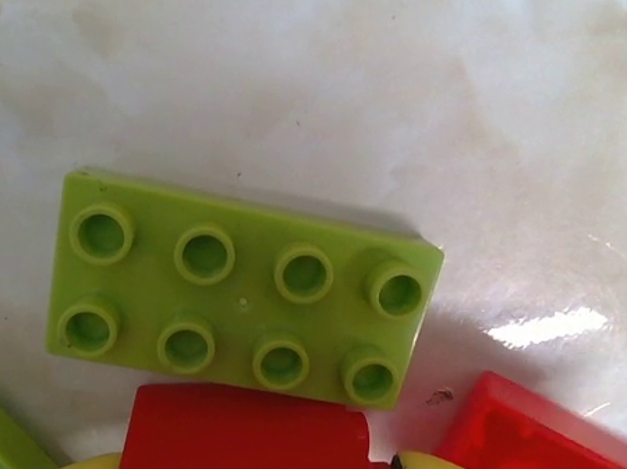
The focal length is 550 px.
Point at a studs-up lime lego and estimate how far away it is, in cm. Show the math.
Location: (179, 281)
Edge pixels: (56, 258), (419, 324)
Size in the image = √((419 - 56)² + (324 - 258)²) = 369 px
Physical size ≈ 6.1 cm
Distance from the camera = focal length × physical size / size in the image = 550 × 6.1 / 369 = 9.1 cm
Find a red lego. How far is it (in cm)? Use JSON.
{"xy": [513, 437], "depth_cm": 9.8}
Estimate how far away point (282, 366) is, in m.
0.09
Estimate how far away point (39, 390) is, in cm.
10.6
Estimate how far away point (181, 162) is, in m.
0.10
